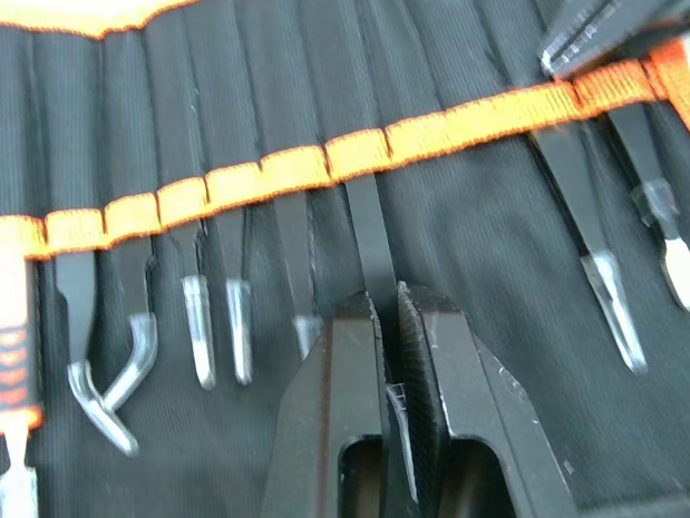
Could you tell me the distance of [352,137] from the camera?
0.111 m

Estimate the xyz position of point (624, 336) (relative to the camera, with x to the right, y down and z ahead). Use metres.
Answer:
(0.061, 0.017, 0.094)

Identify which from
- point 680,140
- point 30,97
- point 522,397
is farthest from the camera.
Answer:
point 30,97

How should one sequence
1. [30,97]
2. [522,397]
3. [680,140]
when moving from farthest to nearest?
1. [30,97]
2. [680,140]
3. [522,397]

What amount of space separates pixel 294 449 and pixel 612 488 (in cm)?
7.1

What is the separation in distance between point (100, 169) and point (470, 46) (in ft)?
0.344

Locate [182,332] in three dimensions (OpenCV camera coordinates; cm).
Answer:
(-4.1, 1.8, 11.0)

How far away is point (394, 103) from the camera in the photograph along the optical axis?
0.371ft

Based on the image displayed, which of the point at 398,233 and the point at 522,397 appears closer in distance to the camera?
the point at 522,397

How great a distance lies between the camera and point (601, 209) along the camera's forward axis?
10.2 centimetres

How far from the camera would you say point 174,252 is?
11.4 centimetres

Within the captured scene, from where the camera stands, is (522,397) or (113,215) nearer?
(522,397)

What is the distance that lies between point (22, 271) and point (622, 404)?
14.3cm

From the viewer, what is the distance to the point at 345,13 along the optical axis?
0.122m

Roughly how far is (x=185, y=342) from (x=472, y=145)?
8.7 centimetres

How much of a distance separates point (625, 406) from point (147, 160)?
13.0 centimetres

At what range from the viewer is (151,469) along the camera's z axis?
0.347 ft

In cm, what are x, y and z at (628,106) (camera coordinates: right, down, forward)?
(6.7, -3.6, 10.2)

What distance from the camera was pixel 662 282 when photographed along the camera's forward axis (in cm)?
9.7

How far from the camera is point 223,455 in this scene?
0.337 feet

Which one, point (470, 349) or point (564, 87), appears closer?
point (470, 349)

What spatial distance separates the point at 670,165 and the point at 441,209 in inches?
2.13

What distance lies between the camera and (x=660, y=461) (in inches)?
3.45
